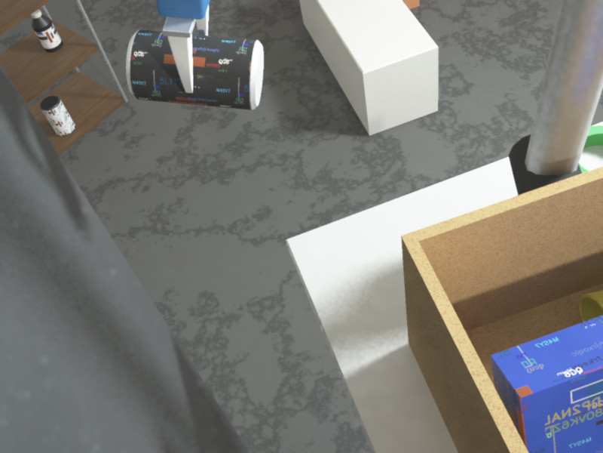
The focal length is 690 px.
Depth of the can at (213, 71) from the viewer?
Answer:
63.2 cm
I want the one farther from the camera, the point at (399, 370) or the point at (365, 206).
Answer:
the point at (365, 206)
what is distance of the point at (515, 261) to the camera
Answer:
72.3 cm
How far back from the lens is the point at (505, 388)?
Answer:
58.4 cm
